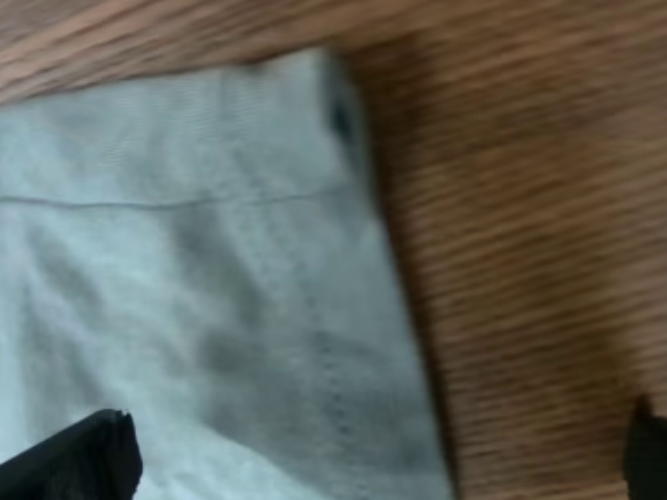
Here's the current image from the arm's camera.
The remaining forward travel before the fingers are even with the grey garment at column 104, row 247 is 20mm.
The alignment correction needed for the grey garment in the end effector's frame is 50mm to the left and 25mm up.
